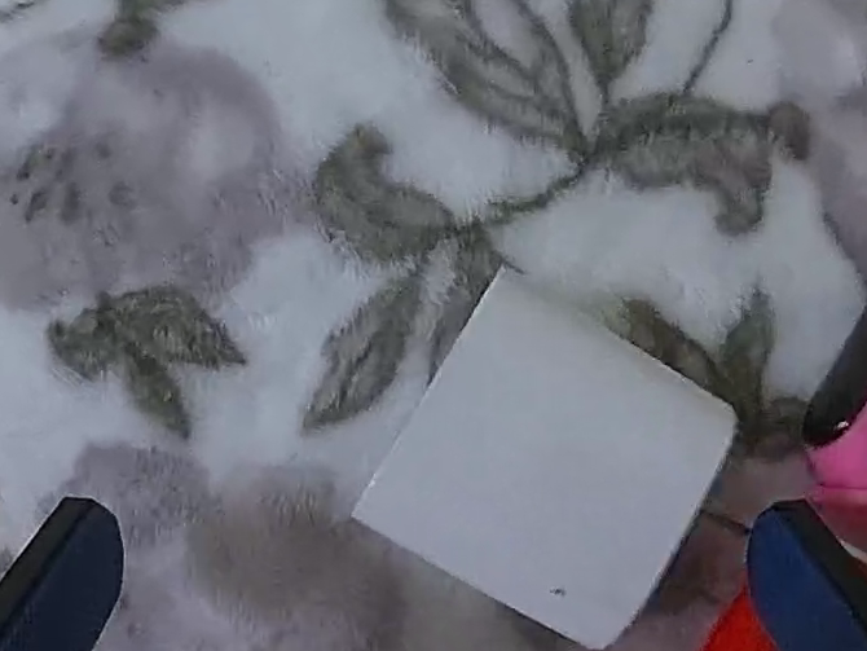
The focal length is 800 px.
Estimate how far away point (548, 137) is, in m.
0.141
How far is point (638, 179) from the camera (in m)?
0.140
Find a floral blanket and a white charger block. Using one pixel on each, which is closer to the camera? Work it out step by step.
Floral blanket: pixel (54, 25), depth ≈ 14.6 cm
White charger block: pixel (550, 469), depth ≈ 10.6 cm
Compare the depths: 10.6 < 14.6
Closer: white charger block
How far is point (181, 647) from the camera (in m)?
0.124
